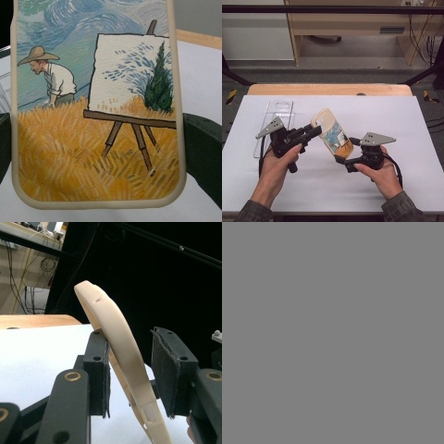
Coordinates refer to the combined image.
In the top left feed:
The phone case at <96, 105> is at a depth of 8.9cm.
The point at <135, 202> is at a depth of 8.6cm.
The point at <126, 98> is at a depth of 9.1cm.
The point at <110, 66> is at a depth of 9.2cm.
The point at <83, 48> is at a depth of 9.1cm.
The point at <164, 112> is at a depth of 9.2cm.
